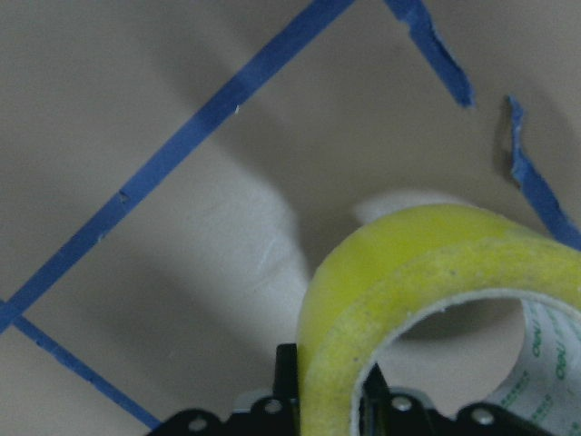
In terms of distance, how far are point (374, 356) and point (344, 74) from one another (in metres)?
0.103

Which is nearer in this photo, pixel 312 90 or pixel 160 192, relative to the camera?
pixel 312 90

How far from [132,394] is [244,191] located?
0.146 m

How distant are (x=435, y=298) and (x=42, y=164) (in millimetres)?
172

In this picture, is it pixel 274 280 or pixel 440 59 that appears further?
pixel 274 280

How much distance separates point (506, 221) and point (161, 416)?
21.8cm

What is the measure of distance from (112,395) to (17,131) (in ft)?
0.509

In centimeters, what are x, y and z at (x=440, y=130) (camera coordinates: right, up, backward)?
(5.9, 3.5, -16.7)

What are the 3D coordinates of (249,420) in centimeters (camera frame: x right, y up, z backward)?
(-1.1, -5.2, -10.9)

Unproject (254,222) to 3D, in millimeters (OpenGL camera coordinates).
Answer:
(-17, -2, -192)

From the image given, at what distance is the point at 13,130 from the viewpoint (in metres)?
0.180

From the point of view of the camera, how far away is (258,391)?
0.121m

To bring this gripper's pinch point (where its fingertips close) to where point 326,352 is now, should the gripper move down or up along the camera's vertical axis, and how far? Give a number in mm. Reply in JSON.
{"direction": "up", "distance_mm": 19}

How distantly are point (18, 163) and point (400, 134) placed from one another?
0.166m

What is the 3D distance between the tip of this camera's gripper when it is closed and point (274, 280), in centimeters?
5.6

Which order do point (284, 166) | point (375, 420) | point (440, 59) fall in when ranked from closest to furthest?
1. point (375, 420)
2. point (440, 59)
3. point (284, 166)

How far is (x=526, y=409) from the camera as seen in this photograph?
16.2 centimetres

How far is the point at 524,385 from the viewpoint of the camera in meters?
0.171

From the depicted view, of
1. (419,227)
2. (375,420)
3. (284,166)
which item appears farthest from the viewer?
(284,166)

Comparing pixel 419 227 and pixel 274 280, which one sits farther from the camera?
pixel 274 280

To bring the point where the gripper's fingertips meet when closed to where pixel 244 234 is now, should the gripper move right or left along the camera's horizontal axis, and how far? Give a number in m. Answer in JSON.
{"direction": "left", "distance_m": 0.034}

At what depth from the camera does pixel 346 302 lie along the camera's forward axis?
4.88 inches

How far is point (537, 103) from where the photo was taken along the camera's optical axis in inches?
6.32

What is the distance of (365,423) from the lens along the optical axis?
0.126 metres

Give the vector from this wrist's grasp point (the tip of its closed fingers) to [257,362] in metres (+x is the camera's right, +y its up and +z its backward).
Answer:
(-0.031, -0.021, -0.069)

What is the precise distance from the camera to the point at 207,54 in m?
0.162

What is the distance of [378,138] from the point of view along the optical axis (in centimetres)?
17.0
